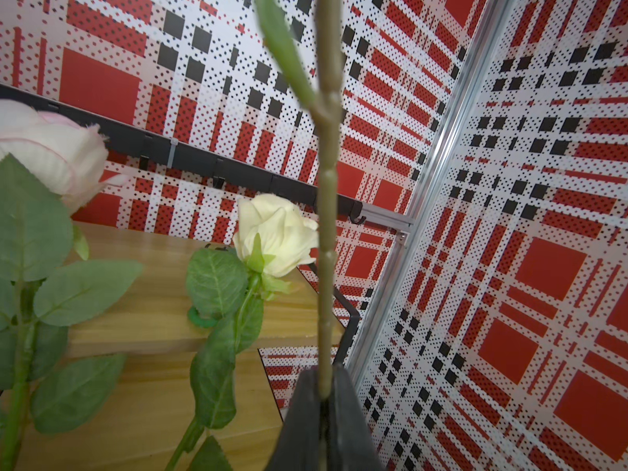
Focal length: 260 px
**Looking at this photo, what's the depth of the surface at (x=185, y=221)?**
0.407 metres

**I'd like the distance from the camera to the surface at (x=598, y=296).**
0.347 metres

**distance camera the surface at (x=541, y=340)**
0.392 metres

**Distance of the surface at (x=168, y=278) from the lens?**
0.261 metres

